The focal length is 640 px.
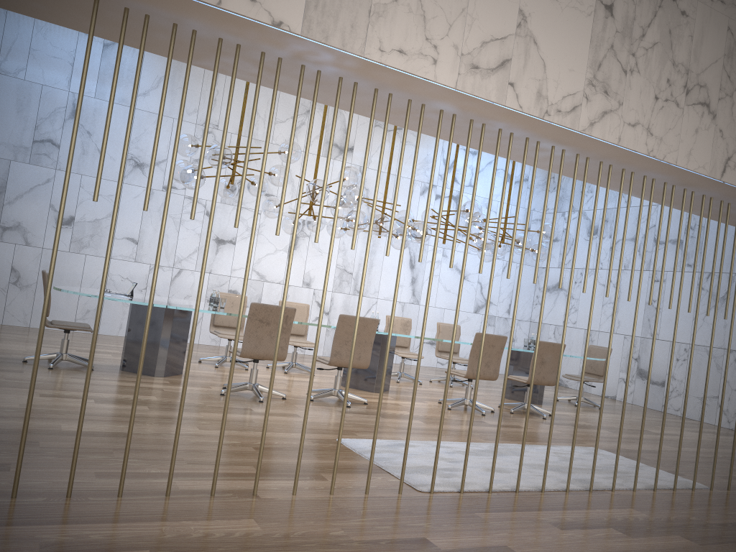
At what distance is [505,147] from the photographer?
16.1 ft

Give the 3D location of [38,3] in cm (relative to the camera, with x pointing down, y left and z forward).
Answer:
(-147, 178, 344)

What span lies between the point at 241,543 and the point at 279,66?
248cm

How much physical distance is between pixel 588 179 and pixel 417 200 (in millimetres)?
7578

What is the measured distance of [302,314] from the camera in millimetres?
9628

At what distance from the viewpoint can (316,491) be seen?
381 centimetres

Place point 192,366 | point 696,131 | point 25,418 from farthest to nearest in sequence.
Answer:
point 192,366
point 696,131
point 25,418

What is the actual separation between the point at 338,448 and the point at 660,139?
316 centimetres

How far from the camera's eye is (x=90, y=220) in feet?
33.6

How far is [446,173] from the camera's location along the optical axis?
161 inches

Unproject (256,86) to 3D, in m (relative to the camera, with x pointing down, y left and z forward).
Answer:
(-1.04, 0.61, 3.51)

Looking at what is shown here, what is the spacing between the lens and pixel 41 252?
9.93 m

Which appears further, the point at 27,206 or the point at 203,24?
the point at 27,206

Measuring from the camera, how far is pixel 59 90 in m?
9.97

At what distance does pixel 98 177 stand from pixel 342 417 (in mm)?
1903

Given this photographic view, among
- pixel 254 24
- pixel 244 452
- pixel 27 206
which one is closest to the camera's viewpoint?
pixel 254 24

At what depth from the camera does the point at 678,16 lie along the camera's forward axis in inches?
184

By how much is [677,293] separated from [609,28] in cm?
820

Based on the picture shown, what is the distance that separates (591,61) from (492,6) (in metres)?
0.87

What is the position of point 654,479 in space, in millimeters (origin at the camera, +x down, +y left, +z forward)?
(1746, -2455, 5462)

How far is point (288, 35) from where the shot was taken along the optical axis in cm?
337

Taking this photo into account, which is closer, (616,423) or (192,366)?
(192,366)

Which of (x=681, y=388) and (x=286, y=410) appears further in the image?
(x=681, y=388)
